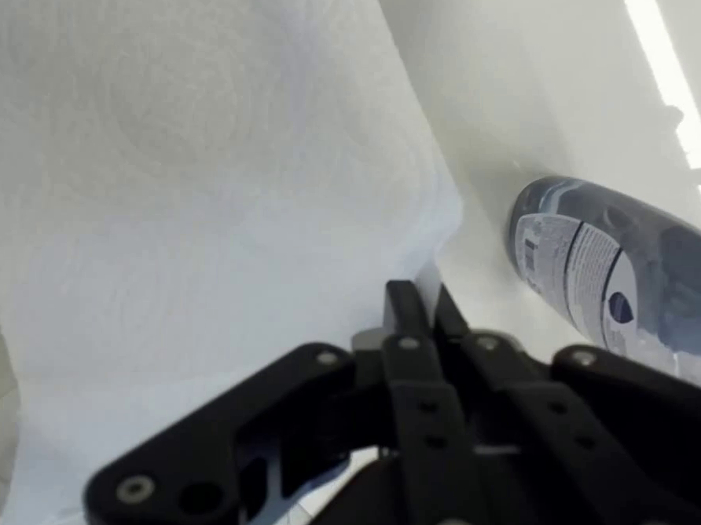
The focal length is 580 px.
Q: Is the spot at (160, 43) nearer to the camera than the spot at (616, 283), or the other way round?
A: The spot at (160, 43).
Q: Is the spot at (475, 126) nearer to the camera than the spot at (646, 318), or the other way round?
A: The spot at (646, 318).
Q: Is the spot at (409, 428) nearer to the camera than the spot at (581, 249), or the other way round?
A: The spot at (409, 428).
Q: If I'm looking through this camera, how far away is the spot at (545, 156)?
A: 36.8cm.
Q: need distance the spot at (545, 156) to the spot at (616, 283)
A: 12.0cm.
